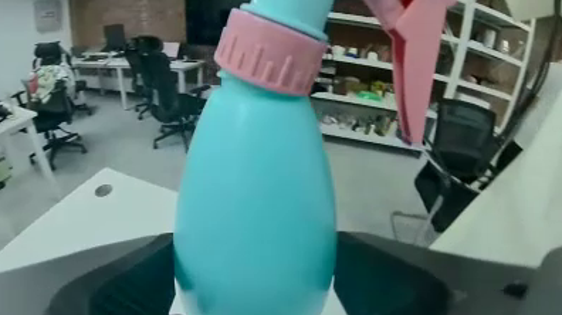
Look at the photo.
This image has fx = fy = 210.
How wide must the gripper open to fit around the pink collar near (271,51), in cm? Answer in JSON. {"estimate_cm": 1.8}
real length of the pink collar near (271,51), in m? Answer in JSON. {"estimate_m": 0.031}
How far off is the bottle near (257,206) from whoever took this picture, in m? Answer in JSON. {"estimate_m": 0.060}
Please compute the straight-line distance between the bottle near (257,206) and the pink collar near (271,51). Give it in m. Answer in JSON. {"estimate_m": 0.044}
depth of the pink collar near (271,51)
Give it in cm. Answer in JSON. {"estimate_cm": 5.6}
